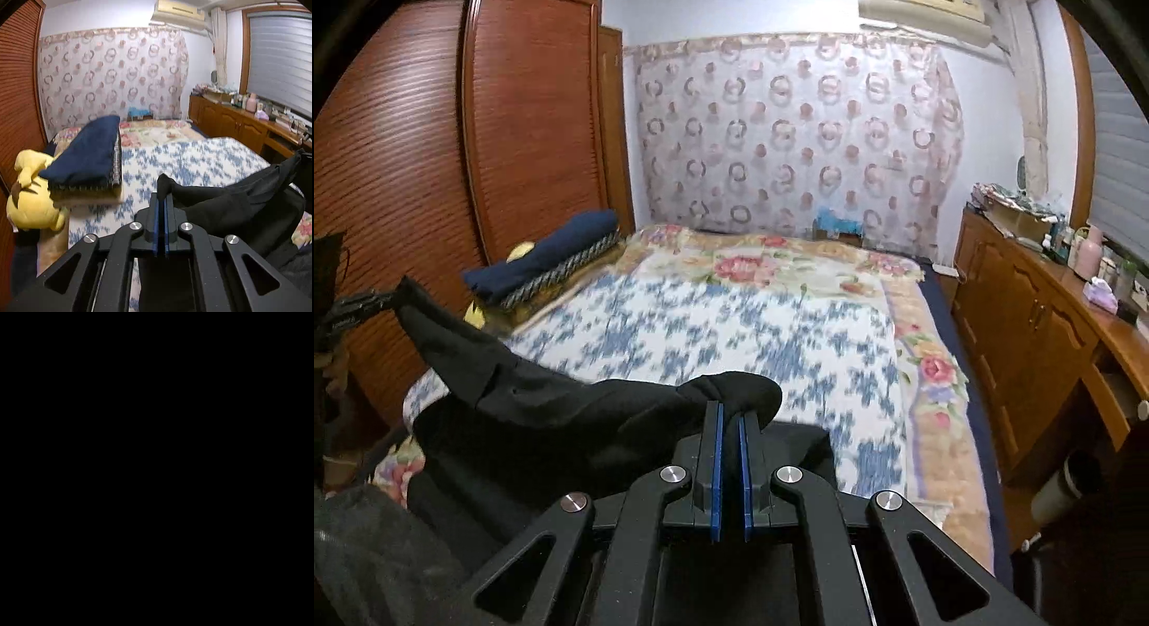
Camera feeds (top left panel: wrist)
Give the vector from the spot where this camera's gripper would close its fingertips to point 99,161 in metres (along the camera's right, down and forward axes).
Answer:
(-0.117, -0.029, 0.152)

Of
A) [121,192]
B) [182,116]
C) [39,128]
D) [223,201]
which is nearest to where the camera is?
[223,201]

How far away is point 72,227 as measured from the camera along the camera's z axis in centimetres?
23.9

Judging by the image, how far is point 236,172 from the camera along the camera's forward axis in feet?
1.345

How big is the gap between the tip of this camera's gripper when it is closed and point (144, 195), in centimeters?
21.3

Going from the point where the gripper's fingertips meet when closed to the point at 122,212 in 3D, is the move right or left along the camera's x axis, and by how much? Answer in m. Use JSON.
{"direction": "left", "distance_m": 0.075}

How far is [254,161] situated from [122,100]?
1.874 metres

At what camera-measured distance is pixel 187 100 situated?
223.5 cm

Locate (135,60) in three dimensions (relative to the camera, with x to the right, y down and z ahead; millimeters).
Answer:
(-298, -1297, 1714)

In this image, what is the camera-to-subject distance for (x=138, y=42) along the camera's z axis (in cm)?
158.0

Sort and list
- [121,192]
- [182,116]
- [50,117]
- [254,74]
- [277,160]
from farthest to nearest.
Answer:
[182,116], [50,117], [254,74], [277,160], [121,192]

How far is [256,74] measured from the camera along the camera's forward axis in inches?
54.80

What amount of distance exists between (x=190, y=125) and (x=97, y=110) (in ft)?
4.132

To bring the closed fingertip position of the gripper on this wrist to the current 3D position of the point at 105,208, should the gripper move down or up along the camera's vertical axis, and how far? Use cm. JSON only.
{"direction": "down", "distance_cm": 7.0}

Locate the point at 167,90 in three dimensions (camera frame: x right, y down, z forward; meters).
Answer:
(0.163, -0.963, 2.036)

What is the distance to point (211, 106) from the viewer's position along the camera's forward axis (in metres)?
1.782

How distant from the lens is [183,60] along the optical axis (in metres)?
1.861

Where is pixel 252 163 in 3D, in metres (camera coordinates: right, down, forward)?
(0.348, 0.025, 0.452)

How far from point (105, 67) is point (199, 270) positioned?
6.970ft

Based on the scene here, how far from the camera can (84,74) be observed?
1.582 metres

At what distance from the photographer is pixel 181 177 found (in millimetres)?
385

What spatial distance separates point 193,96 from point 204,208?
227.7 cm

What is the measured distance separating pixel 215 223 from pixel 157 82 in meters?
2.144

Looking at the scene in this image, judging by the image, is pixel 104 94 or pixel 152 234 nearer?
pixel 152 234

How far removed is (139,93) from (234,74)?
1398mm

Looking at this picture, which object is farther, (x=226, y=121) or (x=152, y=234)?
(x=226, y=121)
